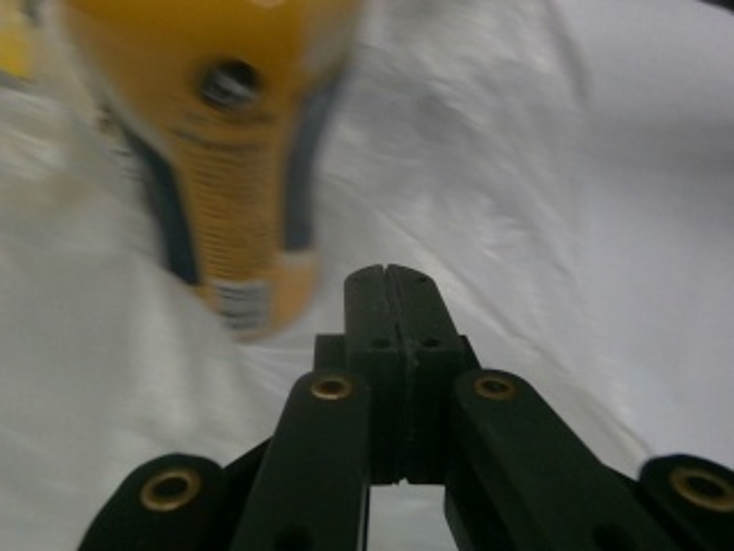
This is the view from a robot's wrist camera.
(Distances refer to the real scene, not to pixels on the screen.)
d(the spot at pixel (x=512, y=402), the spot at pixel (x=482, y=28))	30.4 cm
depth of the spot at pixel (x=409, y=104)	26.7 cm
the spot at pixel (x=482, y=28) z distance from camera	31.4 cm
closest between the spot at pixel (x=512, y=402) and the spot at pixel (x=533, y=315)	the spot at pixel (x=512, y=402)
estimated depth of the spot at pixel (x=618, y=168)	26.7 cm
